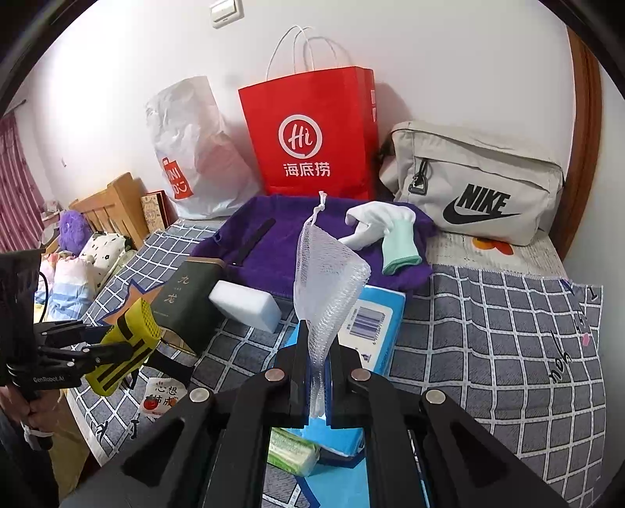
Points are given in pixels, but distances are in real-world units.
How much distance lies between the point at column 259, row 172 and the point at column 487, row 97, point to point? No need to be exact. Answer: They're about 0.52 m apart.
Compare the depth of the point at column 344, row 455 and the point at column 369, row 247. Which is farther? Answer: The point at column 369, row 247, I'd say.
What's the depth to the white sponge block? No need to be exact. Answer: Somewhere near 0.26 m.
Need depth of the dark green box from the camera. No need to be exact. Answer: It's 0.26 m away.
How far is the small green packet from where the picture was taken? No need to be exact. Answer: It's roughly 0.13 m from the lens.
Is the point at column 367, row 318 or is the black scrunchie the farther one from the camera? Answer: No black scrunchie in view, so I can't say.
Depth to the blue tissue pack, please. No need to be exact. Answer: About 0.21 m.
